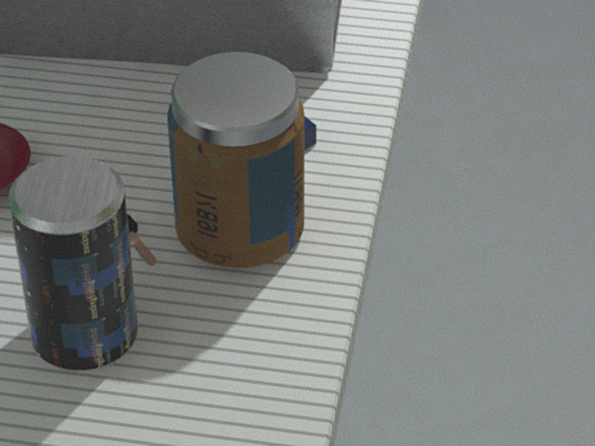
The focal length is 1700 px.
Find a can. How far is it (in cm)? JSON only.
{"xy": [74, 262], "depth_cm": 96.1}
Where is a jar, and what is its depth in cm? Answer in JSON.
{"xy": [237, 159], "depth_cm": 102.2}
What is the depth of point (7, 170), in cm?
115.7
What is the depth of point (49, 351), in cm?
101.7
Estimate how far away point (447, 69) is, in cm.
244.5
